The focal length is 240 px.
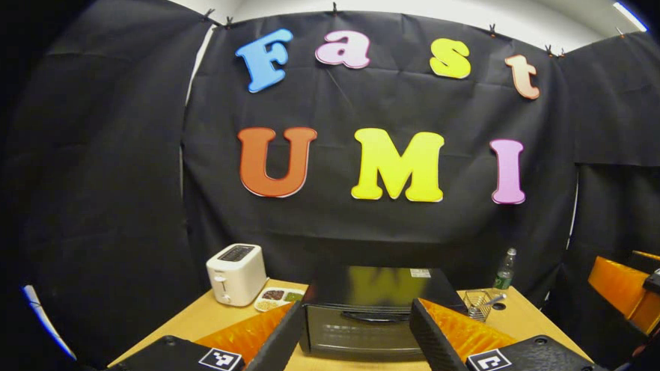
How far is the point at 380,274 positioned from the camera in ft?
1.634

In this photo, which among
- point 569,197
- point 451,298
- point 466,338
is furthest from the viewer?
point 569,197

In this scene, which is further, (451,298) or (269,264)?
(269,264)

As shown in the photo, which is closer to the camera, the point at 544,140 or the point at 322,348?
the point at 322,348

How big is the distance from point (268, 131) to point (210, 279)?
61.3 cm

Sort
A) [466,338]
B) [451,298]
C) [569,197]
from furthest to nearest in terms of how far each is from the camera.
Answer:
1. [569,197]
2. [451,298]
3. [466,338]

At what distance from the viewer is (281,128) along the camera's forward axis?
86.9cm

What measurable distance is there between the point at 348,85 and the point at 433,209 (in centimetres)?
62.8

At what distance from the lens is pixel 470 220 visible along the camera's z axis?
765 millimetres

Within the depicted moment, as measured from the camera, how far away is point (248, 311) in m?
0.558

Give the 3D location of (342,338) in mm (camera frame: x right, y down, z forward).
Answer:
(12, 334, 375)

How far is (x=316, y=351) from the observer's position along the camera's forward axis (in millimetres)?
377

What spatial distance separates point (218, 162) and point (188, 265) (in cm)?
49.3

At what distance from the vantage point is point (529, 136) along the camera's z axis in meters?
0.697

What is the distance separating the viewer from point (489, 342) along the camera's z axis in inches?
2.55

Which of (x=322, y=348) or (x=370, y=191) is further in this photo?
(x=370, y=191)

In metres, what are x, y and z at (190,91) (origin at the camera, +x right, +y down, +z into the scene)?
(-0.627, -0.471, 0.844)

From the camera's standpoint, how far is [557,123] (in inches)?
25.90

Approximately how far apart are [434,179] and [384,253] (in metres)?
0.364

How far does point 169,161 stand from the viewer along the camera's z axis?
77.4 cm

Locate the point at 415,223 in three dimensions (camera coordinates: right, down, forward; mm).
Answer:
(307, 154, 810)

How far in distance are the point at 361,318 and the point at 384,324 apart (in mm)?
60

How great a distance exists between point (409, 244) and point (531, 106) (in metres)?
0.869
